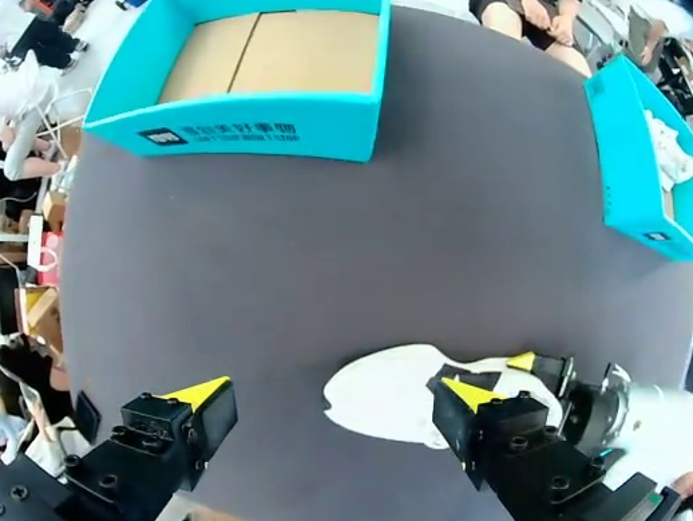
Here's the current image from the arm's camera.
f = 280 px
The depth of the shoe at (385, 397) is 10.6 inches.
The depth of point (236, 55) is 13.4 inches.
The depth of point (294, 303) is 13.4 inches.
